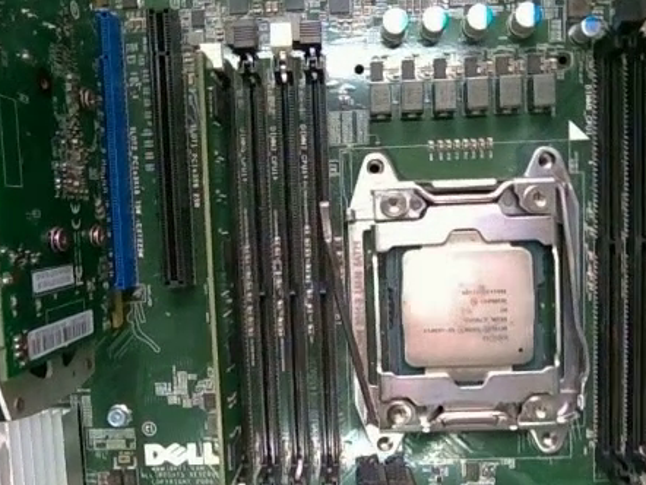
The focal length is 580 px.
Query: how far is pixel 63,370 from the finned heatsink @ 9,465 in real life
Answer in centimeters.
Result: 6.5 centimetres
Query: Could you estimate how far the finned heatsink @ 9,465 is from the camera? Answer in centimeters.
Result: 19.6 centimetres
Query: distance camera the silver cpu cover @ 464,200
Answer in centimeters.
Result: 18.7 centimetres
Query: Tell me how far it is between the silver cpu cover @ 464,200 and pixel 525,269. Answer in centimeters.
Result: 2.9 centimetres
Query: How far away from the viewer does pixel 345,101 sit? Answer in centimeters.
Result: 19.3 centimetres
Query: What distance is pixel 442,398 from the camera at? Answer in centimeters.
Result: 18.8 centimetres
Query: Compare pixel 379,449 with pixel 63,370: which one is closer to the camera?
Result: pixel 63,370
